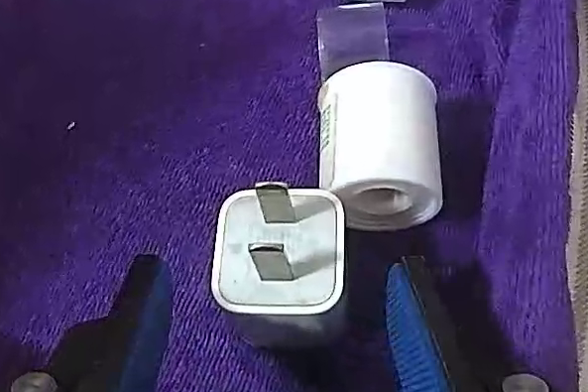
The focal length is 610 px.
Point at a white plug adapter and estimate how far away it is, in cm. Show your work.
Position in the image: (280, 240)
Edge pixels: (212, 264), (344, 266)
Size in the image = √((344 - 212)² + (266 - 264)²) = 132 px
Physical size ≈ 2.6 cm
Depth = focal length · physical size / size in the image = 610 · 2.6 / 132 = 12.0 cm
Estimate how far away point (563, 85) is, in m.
0.129
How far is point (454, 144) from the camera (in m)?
0.158
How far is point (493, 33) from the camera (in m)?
0.173
